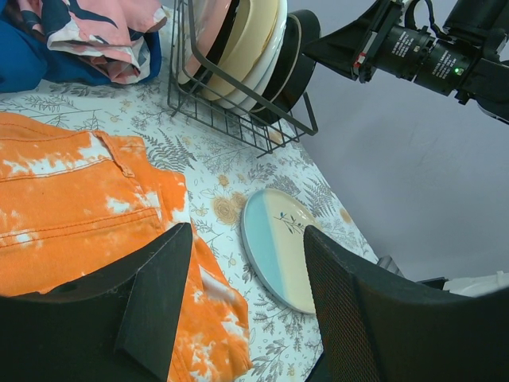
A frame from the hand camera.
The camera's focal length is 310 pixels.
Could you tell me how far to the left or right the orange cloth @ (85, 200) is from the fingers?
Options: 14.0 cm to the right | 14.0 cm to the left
14.0 cm to the left
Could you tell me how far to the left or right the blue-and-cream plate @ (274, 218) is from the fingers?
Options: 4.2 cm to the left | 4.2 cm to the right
4.2 cm to the right
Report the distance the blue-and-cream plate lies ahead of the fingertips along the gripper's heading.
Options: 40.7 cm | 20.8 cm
20.8 cm
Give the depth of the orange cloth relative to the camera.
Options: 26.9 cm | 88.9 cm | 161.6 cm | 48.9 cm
26.9 cm
